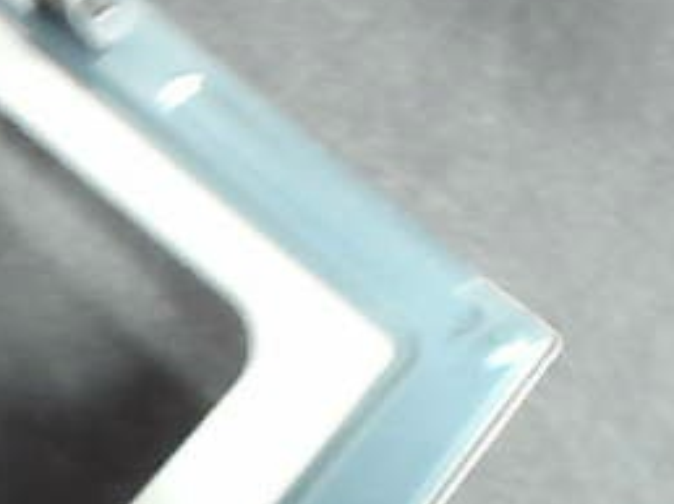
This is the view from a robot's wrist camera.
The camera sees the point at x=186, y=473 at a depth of 21 cm.
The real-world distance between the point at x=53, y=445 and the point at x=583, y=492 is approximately 12 cm.
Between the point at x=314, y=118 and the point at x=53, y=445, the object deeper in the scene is the point at x=314, y=118.
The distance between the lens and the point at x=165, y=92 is 27 cm.
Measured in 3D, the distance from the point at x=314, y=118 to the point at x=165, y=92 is 4 cm.
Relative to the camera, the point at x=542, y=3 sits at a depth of 33 cm.
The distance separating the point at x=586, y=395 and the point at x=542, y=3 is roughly 11 cm.
